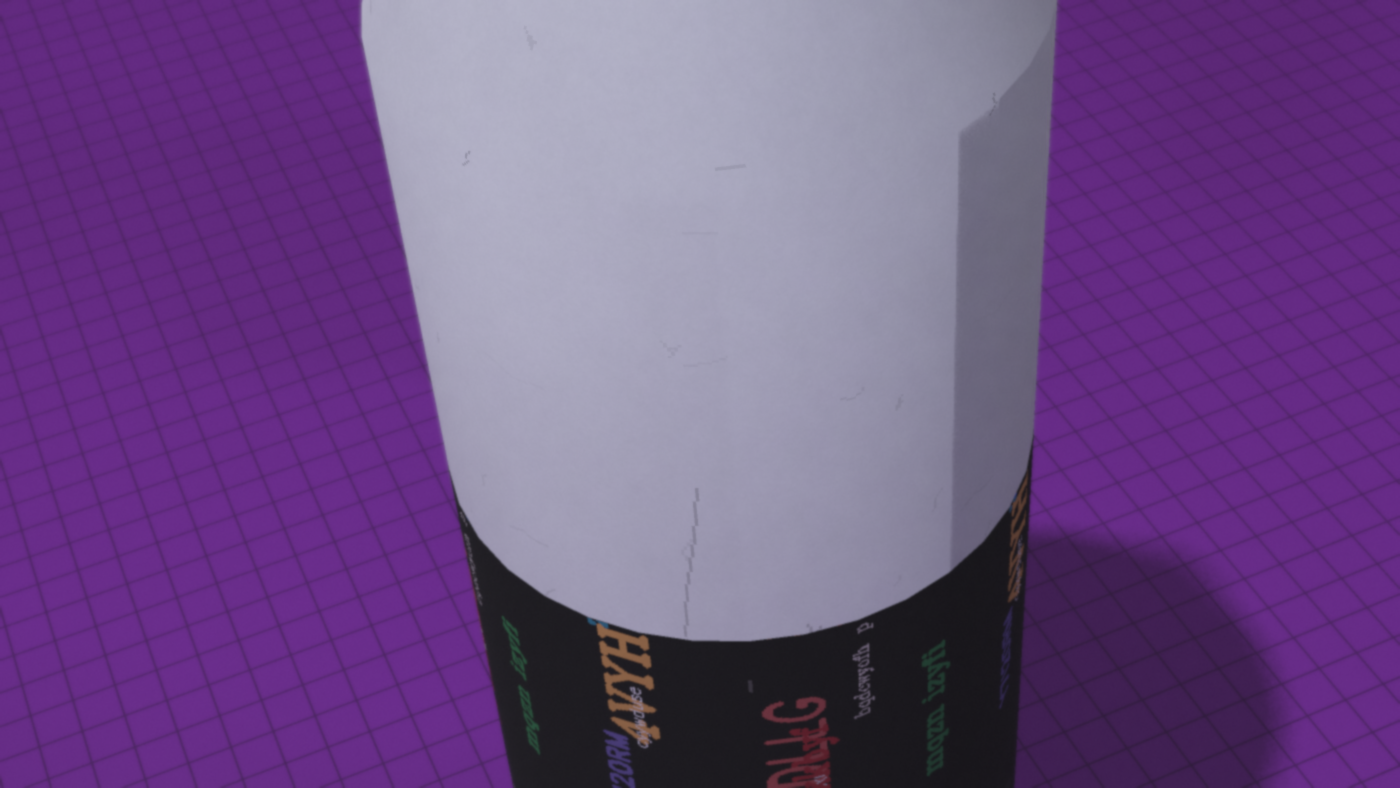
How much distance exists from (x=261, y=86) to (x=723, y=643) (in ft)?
1.338

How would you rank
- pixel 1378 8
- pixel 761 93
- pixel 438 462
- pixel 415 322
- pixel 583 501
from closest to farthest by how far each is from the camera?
pixel 761 93, pixel 583 501, pixel 438 462, pixel 415 322, pixel 1378 8

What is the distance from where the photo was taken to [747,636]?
30.8cm

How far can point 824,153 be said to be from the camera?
255 mm

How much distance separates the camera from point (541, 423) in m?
0.290

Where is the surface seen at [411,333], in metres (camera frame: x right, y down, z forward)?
(-0.075, -0.016, 0.591)

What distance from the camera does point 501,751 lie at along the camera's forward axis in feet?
1.613

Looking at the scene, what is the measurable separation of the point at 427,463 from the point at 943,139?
31.3 cm

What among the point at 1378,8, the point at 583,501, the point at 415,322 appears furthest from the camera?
the point at 1378,8

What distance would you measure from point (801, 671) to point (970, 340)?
0.185 ft

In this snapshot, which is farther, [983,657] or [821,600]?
[983,657]

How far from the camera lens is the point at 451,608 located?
52.2cm

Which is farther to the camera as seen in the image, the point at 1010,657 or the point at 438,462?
the point at 438,462

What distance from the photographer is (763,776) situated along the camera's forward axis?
1.084 ft

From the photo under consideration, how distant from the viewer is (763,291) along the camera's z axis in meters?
0.265

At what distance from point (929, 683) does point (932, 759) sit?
19mm

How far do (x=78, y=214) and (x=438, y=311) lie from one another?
37.1 centimetres

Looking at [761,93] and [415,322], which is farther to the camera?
[415,322]

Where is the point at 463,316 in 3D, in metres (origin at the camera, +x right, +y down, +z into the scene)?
(-0.030, -0.010, 0.287)

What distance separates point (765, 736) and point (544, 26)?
11.7 cm

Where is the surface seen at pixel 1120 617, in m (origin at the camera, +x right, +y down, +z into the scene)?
(0.094, 0.050, 0.507)

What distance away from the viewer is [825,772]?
0.332 m

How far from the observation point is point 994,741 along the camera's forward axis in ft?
1.180
